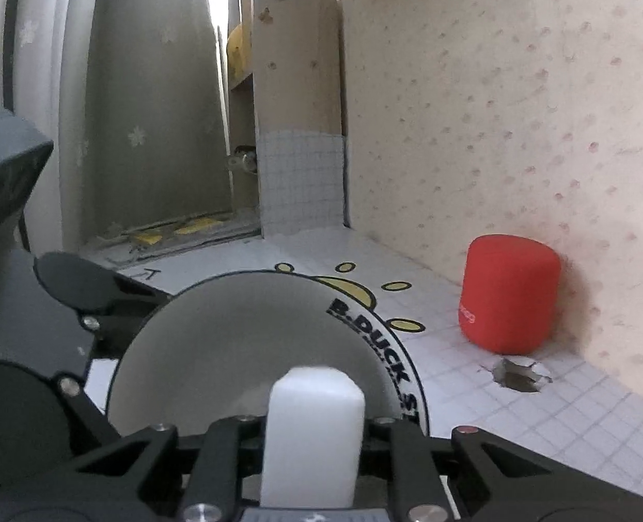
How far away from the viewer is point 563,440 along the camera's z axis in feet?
0.561

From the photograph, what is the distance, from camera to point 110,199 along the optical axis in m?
0.651

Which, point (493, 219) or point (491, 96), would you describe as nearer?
point (491, 96)

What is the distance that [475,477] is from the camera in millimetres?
65

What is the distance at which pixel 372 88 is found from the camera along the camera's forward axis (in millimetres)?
475

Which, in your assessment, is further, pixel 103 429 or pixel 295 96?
pixel 295 96

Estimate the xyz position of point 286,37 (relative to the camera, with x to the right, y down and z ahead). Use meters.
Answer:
(-0.049, -0.340, 0.509)

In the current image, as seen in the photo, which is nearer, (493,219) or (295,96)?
(493,219)

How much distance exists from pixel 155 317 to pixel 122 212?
64.7 centimetres

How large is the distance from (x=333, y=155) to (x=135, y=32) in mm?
460

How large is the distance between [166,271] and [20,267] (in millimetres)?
347

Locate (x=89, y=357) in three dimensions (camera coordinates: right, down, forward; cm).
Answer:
(-8.4, 3.3, 11.8)

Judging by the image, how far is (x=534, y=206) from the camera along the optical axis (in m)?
0.278

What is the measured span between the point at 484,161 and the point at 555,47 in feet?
0.433

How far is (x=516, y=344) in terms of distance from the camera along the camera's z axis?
0.251 meters

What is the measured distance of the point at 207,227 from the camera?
649 mm

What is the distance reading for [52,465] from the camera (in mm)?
70
